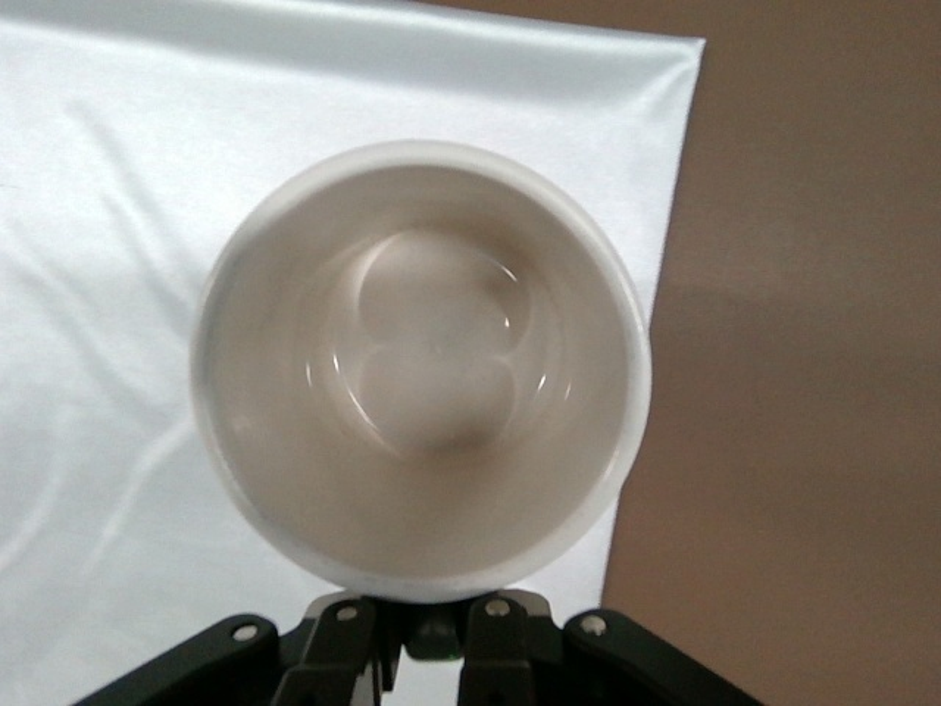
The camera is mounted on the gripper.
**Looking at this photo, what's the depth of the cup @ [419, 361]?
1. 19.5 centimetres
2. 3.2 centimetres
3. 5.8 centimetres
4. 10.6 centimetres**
1.

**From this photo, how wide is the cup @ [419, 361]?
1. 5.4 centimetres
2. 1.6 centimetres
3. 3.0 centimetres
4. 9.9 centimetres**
4.

